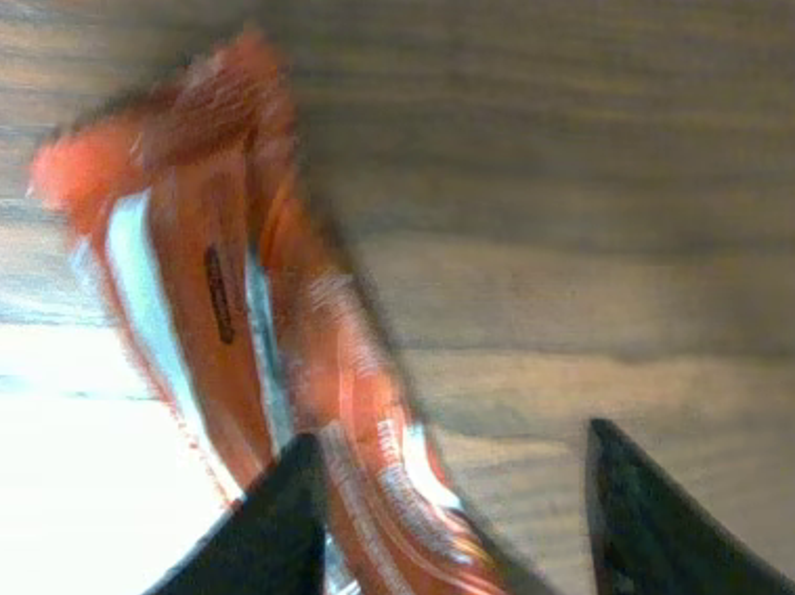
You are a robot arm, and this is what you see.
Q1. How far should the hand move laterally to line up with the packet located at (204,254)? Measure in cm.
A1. 4 left

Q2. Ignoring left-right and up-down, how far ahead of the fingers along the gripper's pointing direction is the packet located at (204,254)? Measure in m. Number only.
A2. 0.04

